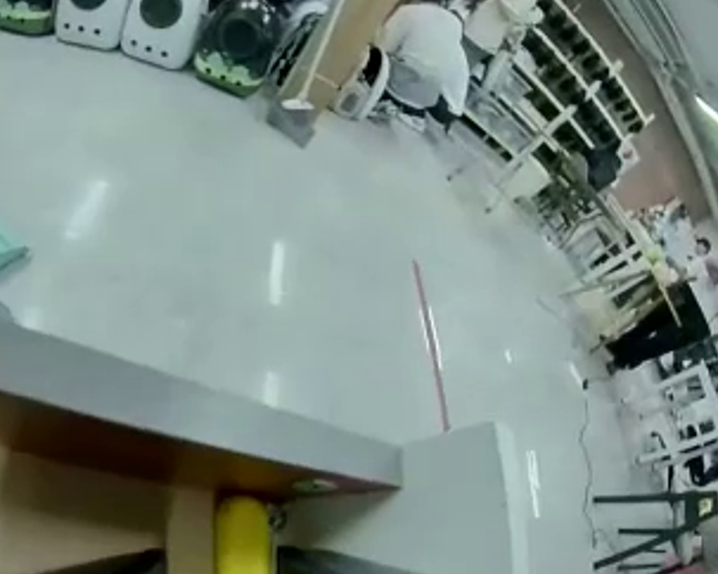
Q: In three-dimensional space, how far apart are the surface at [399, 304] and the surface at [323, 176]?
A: 0.63 m.
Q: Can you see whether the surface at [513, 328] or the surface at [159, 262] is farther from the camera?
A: The surface at [513, 328].
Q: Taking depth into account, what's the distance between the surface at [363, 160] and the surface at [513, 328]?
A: 1.12 m.
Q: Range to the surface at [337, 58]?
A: 1.56 m.
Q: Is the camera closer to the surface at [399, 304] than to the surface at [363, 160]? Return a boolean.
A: True
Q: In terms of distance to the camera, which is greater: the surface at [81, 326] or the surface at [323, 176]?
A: The surface at [323, 176].
